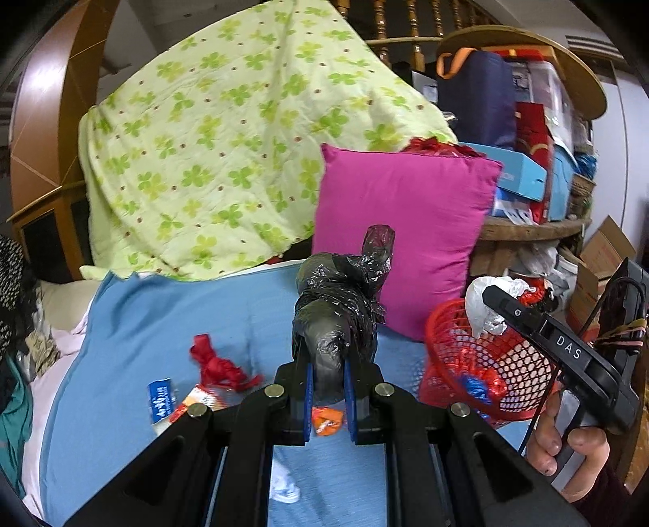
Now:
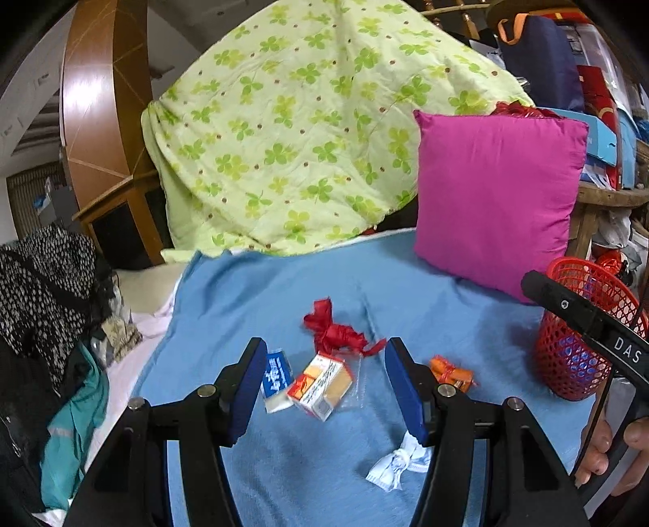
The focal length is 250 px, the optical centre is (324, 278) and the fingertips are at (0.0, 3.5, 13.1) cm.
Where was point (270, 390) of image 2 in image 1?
[157, 416]
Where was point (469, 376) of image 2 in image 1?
[341, 415]
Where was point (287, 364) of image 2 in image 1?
[172, 393]
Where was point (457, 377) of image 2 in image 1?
[327, 416]
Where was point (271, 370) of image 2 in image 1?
[158, 397]
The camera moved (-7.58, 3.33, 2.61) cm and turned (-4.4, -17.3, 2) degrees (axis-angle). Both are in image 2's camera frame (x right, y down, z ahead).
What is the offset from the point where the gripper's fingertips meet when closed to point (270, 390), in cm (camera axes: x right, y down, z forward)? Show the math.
Same point in image 1: (157, 416)
Lens distortion: too large to triangulate
Estimated depth ≈ 32.7 cm
Right of the camera ≈ -7.6 cm
Down from the camera ≈ 16.0 cm
Offset = (right, down, depth) − fingertips = (-7.6, 16.0, 32.7) − (0.0, 3.5, 13.1) = (-7.6, 12.5, 19.6) cm
Between the fingers? no
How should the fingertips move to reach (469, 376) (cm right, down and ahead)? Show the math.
Same point in image 1: (341, 415)
Lens distortion: too large to triangulate
Estimated depth ≈ 28.1 cm
Right of the camera ≈ 19.9 cm
Down from the camera ≈ 13.4 cm
Offset = (right, down, depth) − fingertips = (19.9, 13.4, 28.1) − (0.0, 3.5, 13.1) = (19.9, 9.9, 15.0) cm
Between the fingers? no
